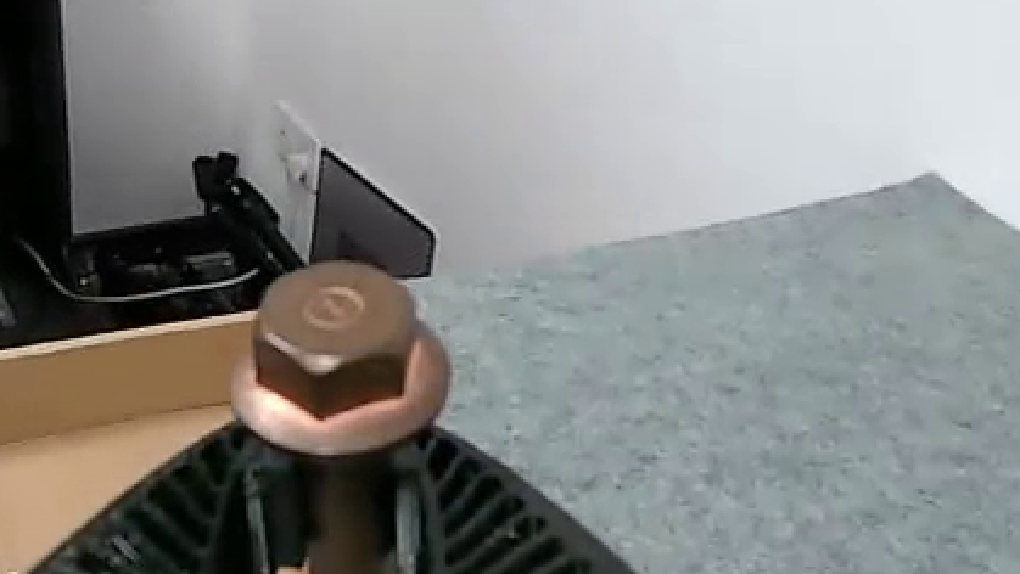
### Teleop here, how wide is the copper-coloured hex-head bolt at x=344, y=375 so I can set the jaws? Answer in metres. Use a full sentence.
The copper-coloured hex-head bolt at x=344, y=375 is approximately 0.022 metres in width.

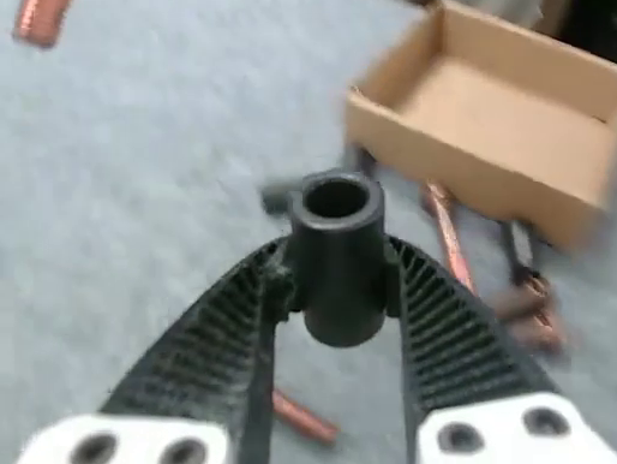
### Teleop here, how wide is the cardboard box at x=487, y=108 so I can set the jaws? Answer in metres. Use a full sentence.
The cardboard box at x=487, y=108 is approximately 0.158 metres in width.

